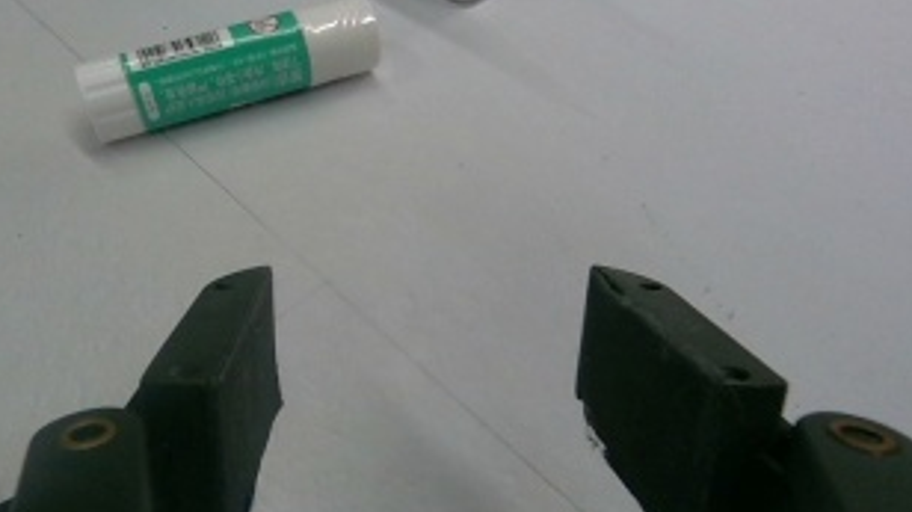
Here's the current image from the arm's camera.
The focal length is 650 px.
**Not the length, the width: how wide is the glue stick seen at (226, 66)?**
It's about 2.3 cm across.

